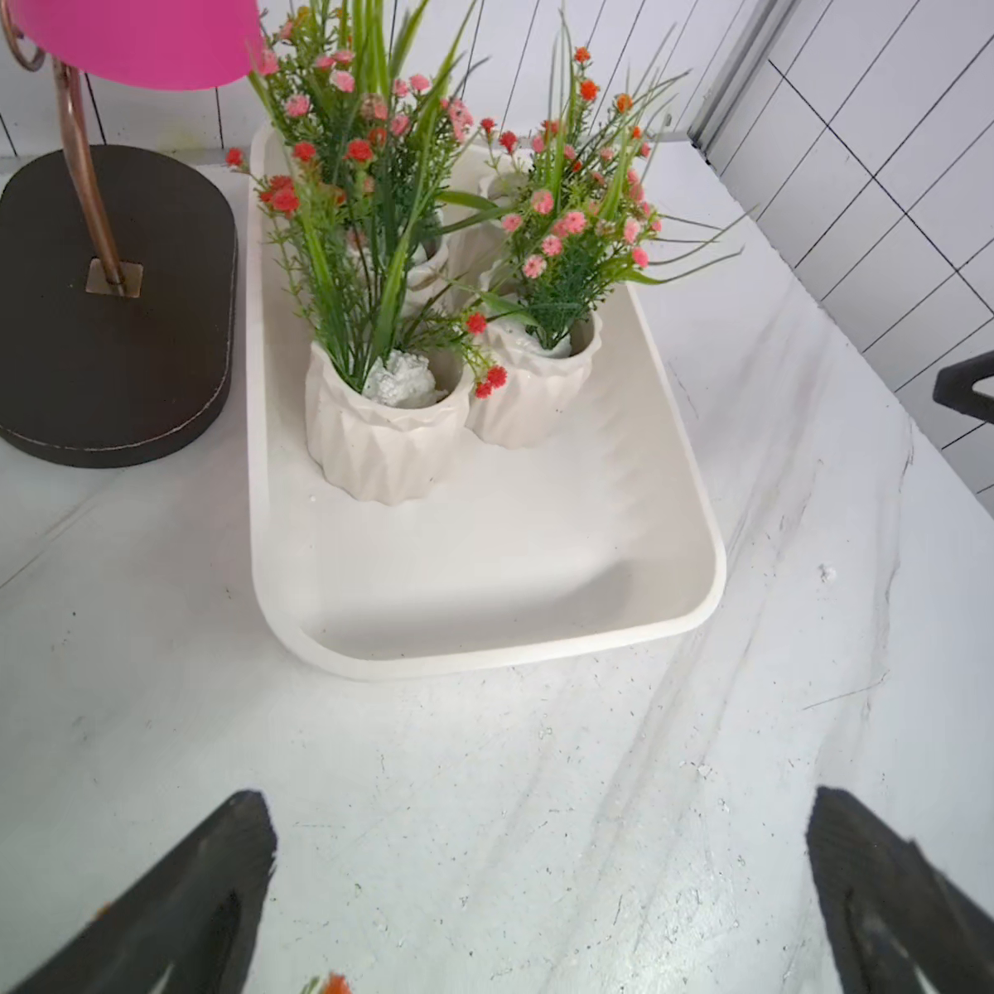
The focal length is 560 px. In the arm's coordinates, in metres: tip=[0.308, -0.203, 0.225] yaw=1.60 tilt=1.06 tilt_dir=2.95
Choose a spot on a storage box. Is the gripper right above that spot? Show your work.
Storage box: at (482, 559)
Going straight down, the gripper lands at: (363, 845)
Gap right in the picture ~ 0.050 m
Gap up in the picture ~ 0.144 m
Picture right, in the arm's axes = (cos(yaw), sin(yaw)) = (cos(1.60), sin(1.60)) = (-0.029, 1.000)
Picture up, in the arm's axes = (-sin(yaw), cos(yaw)) = (-1.000, -0.029)
Move = gap right * picture right + gap up * picture up = 0.050 * (-0.029, 1.000) + 0.144 * (-1.000, -0.029) = (-0.145, 0.046) m
New position = tip + move = (0.308, -0.203) + (-0.145, 0.046) = (0.163, -0.157) m
Distance to move = sqrt((-0.145)**2 + 0.046**2) = 0.152 m
Lined up (within 0.02 m)? 0.152 >= 0.02, so no
